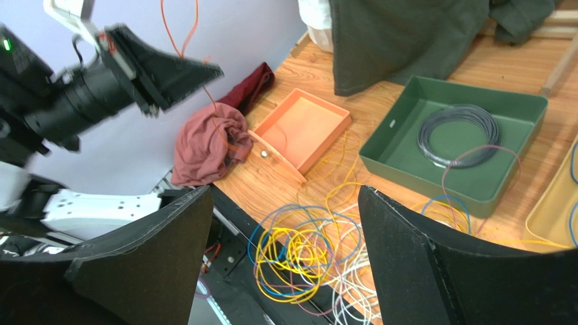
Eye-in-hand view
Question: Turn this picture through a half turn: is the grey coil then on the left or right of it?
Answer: Left

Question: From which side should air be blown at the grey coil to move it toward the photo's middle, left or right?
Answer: Right

